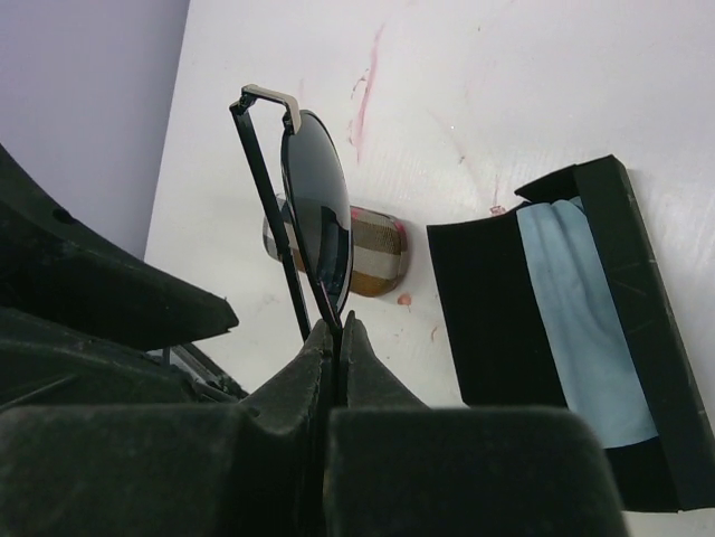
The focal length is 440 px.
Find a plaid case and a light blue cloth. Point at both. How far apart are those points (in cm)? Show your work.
Plaid case: at (381, 235), depth ≈ 30.4 cm
Light blue cloth: at (584, 332), depth ≈ 23.2 cm
Gap across the image ≈ 11.9 cm
Depth gap = 30.4 - 23.2 = 7.2 cm
Distance = √(gap across the image² + depth gap²) = √(11.9² + 7.2²) = 13.9 cm
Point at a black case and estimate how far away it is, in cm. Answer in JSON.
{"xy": [664, 472], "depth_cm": 19.7}
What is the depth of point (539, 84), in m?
0.267
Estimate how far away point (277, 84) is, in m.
0.452
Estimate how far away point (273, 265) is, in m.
0.439
